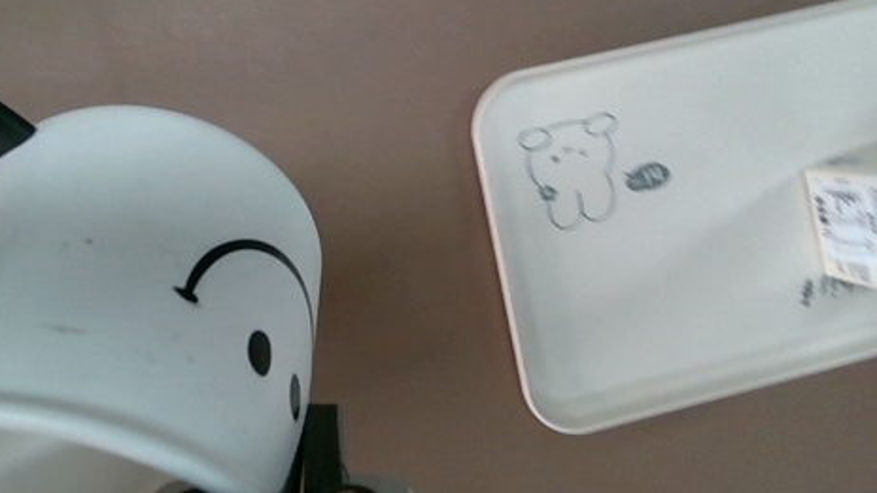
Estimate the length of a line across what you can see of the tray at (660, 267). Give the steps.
True span: about 22.1 cm
Opposite edges: (695, 34), (771, 381)
Span in pixels = sqrt((771 - 695)^2 + (381 - 34)^2) = 355 px
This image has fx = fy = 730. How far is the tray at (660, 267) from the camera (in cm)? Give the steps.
Distance from the camera = focal length * true span / span in pixels = 730 * 22.1 / 355 = 45.4 cm
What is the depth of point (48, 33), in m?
0.400
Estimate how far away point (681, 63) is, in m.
0.433
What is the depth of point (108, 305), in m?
0.117
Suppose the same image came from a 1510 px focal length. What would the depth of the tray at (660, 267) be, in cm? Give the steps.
Distance from the camera = focal length * true span / span in pixels = 1510 * 22.1 / 355 = 94.0 cm
